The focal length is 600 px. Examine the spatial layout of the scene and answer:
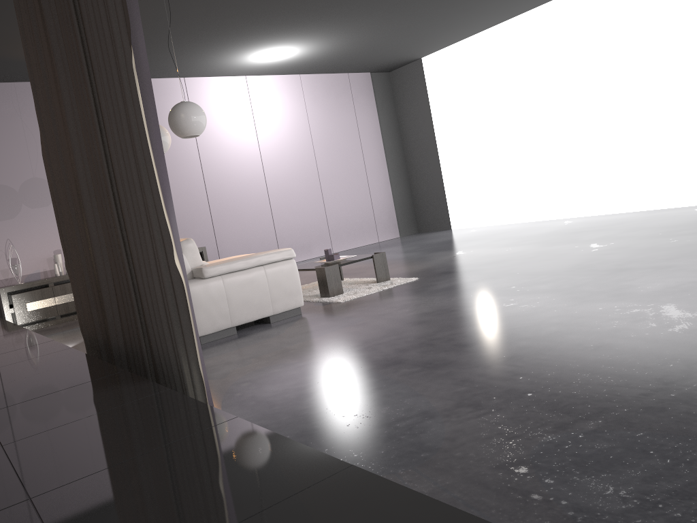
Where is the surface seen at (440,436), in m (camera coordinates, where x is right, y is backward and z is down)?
(0.30, -1.96, 0.67)

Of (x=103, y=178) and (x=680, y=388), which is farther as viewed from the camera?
(x=103, y=178)

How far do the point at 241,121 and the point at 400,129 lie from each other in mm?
3207

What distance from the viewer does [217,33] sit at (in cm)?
701

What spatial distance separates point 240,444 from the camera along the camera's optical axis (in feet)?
4.56

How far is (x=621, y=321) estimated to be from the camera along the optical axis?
9.54 feet

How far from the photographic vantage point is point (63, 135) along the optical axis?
3211mm

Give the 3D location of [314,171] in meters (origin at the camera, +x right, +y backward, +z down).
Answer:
(-0.57, -9.93, -1.00)

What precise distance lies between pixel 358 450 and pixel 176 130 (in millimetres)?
3543

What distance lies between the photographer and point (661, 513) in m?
1.34

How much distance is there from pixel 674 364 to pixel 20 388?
8.36ft

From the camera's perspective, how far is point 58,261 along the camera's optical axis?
24.3 feet

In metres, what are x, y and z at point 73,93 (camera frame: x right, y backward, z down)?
(-1.35, -2.95, -0.68)

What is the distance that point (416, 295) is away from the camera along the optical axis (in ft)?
15.3

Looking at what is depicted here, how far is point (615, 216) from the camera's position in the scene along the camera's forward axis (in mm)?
7726

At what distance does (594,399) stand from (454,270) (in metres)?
3.60

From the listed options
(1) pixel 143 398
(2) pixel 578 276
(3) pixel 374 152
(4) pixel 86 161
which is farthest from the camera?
(3) pixel 374 152

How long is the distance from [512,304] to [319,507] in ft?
9.50

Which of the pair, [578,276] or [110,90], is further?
[578,276]

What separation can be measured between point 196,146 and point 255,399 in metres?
6.60

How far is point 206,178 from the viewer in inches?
348

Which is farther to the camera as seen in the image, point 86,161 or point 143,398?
point 86,161

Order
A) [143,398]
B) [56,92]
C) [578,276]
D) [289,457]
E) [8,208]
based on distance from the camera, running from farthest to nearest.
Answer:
[8,208] → [578,276] → [56,92] → [143,398] → [289,457]
